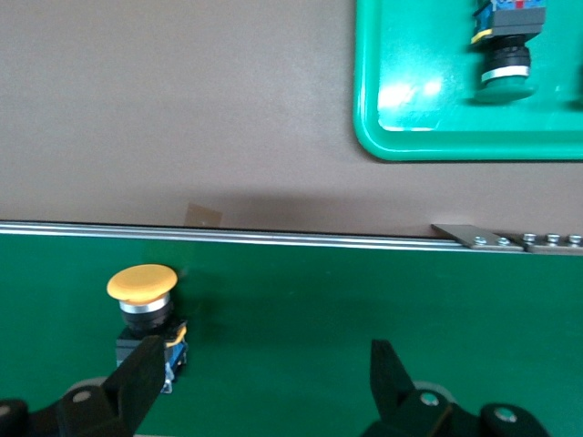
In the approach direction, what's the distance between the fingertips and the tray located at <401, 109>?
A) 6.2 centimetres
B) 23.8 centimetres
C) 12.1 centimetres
C
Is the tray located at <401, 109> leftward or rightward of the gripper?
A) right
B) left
A
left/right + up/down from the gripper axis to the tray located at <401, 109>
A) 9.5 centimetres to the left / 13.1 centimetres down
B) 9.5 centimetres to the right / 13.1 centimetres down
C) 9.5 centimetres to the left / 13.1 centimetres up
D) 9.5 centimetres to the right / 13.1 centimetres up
D
